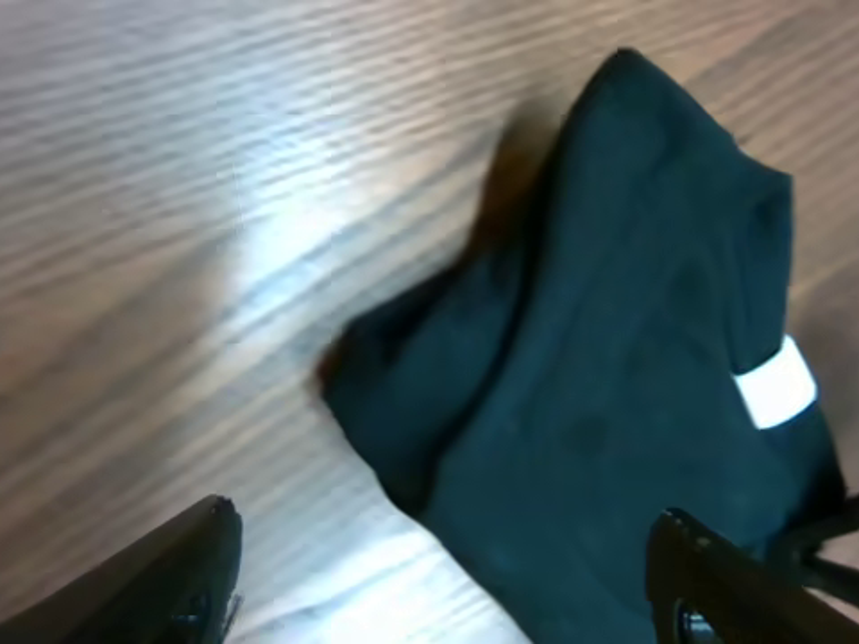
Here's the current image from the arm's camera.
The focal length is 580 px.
Estimate the distance from the camera to the garment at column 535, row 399.
A. 22.0 cm
B. 35.2 cm
A

In this wrist-cam shot, is the garment on the left or the right side of the fingers?
A. left
B. right
B

